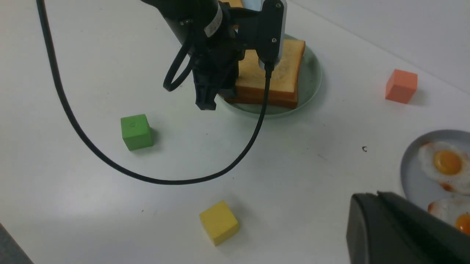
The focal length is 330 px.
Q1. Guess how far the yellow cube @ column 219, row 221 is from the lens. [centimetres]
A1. Somewhere near 39.7 centimetres.

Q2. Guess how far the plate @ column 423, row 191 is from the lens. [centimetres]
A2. Somewhere near 45.6 centimetres.

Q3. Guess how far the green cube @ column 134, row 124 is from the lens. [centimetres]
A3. Somewhere near 46.6 centimetres.

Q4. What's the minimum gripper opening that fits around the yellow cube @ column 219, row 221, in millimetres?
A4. Roughly 37 millimetres.

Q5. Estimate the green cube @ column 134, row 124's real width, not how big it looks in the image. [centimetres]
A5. I'd put it at 3.8 centimetres.

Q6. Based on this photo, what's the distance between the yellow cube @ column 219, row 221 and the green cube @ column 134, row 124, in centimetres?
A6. roughly 18.4 centimetres

